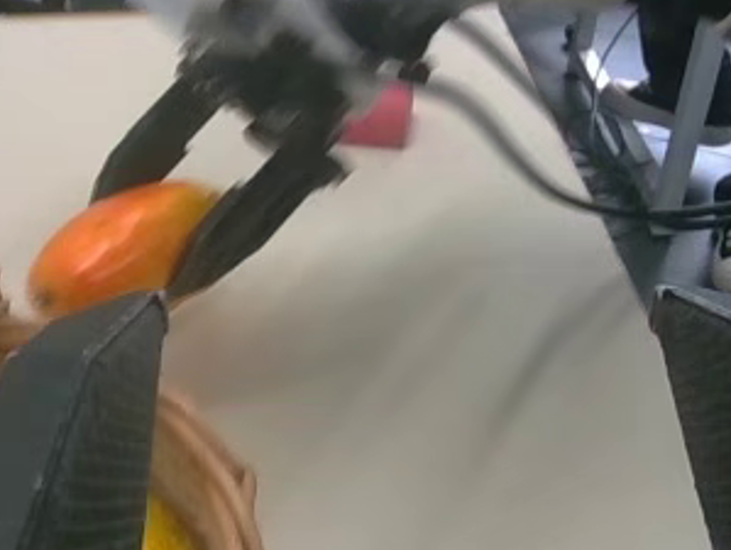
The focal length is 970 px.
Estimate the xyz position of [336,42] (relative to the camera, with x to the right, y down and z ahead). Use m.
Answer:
(-0.011, -0.082, 0.340)

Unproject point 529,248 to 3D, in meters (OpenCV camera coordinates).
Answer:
(0.076, -0.013, 0.459)

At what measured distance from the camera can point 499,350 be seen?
0.406 meters

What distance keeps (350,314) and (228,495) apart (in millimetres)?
180

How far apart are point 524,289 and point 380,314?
0.221 ft

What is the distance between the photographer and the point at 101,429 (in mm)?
77

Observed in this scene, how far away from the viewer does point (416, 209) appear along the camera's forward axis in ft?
1.576

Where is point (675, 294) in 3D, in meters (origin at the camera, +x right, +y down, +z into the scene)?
(0.032, 0.002, 0.102)

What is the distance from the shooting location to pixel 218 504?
0.245 metres

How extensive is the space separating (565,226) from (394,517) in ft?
0.633

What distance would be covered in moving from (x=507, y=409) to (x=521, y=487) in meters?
0.038

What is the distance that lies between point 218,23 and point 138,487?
261 mm

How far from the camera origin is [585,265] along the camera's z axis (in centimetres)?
45.1

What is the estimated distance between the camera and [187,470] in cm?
26.7

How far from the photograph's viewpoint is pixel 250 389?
0.382m

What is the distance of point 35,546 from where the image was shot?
62mm

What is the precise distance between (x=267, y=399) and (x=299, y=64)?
0.130 meters

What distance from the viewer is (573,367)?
0.400m
